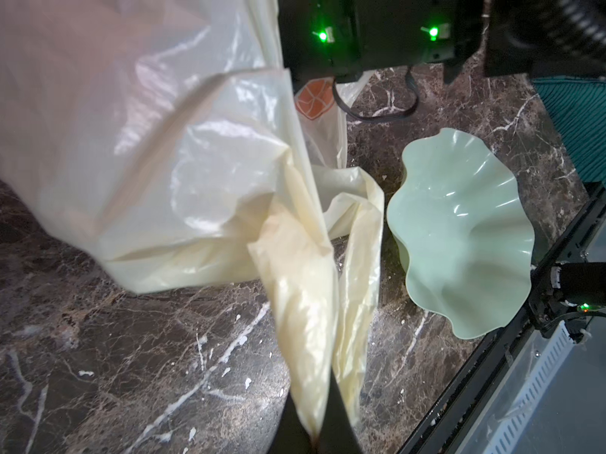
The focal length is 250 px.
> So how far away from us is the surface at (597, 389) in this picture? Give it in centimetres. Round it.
Approximately 42 cm.
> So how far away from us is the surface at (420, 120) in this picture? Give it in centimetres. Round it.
Approximately 37 cm.
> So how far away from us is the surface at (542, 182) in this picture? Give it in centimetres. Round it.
Approximately 46 cm.
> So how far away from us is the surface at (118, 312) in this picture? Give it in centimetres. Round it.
Approximately 22 cm.
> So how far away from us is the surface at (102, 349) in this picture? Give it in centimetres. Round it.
Approximately 21 cm.
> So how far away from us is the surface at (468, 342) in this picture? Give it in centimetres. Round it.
Approximately 34 cm.
